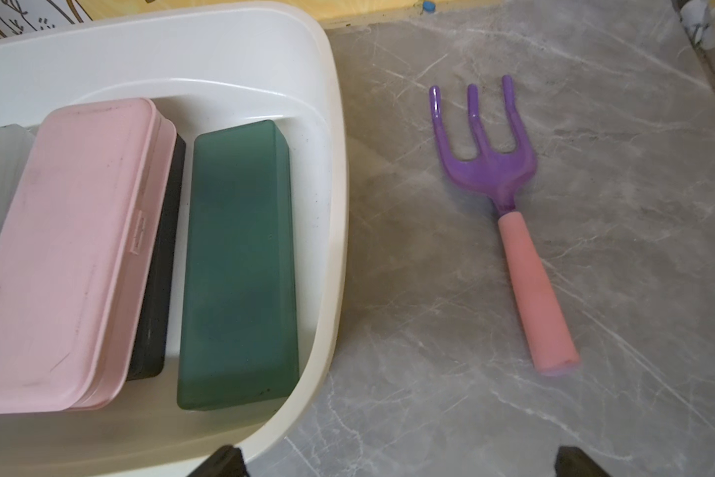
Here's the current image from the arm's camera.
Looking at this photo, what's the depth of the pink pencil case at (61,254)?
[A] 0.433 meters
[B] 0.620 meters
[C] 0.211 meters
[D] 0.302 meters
C
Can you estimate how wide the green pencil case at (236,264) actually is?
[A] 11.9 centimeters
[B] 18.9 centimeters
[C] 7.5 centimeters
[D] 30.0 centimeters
C
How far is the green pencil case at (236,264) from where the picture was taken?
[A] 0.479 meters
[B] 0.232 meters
B
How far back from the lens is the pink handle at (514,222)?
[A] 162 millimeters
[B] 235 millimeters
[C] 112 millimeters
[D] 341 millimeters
B
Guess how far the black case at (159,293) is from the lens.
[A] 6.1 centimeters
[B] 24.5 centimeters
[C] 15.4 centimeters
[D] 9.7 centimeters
B
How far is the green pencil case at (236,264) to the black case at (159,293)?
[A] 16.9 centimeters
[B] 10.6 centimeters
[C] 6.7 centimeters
C
